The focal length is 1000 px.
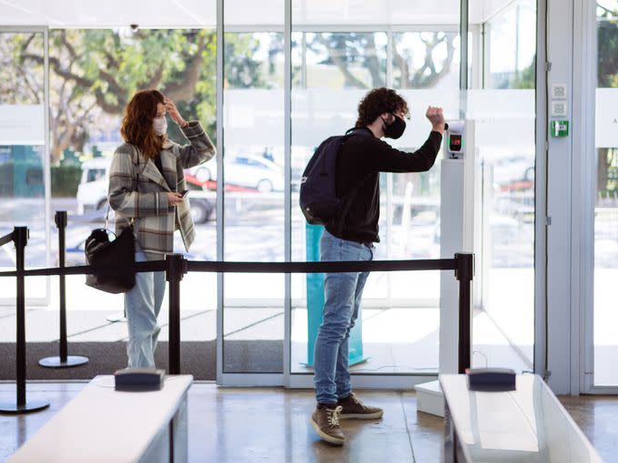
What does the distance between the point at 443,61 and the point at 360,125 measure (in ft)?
3.68

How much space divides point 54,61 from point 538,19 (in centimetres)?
1699

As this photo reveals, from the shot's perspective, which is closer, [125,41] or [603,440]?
[603,440]

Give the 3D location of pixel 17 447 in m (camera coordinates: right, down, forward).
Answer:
(-1.36, 1.01, 4.66)

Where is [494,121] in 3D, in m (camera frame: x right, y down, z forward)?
(1.06, -0.63, 5.70)

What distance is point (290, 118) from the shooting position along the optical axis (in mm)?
5715

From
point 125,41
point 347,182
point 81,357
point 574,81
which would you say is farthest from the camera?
point 125,41

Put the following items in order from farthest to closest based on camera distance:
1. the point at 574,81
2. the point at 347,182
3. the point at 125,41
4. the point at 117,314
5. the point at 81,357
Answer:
1. the point at 125,41
2. the point at 117,314
3. the point at 81,357
4. the point at 574,81
5. the point at 347,182

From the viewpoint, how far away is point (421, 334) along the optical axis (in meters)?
5.84

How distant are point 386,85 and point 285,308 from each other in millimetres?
1418

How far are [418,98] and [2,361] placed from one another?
325 cm

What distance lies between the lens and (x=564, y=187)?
18.2ft

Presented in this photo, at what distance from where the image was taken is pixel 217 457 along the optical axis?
4.54m

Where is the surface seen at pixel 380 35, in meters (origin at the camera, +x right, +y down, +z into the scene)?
(0.41, -1.12, 5.69)

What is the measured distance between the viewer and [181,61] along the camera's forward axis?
809 inches

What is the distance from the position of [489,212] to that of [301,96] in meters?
1.83

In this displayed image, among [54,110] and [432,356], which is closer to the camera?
[432,356]

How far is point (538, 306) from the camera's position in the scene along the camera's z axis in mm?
5668

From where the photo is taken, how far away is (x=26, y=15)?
8602 mm

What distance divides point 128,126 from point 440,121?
1.53 metres

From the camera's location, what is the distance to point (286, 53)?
569 cm

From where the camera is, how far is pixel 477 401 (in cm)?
302

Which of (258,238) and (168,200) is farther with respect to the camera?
(258,238)
